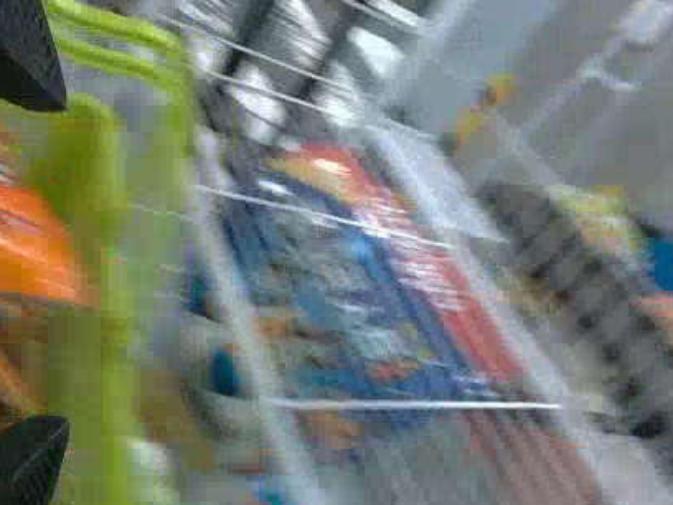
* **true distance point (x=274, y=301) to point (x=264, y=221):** 0.07 metres
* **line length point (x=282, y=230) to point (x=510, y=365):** 0.21 metres
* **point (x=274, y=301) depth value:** 0.53 metres
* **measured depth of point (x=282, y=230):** 0.55 metres
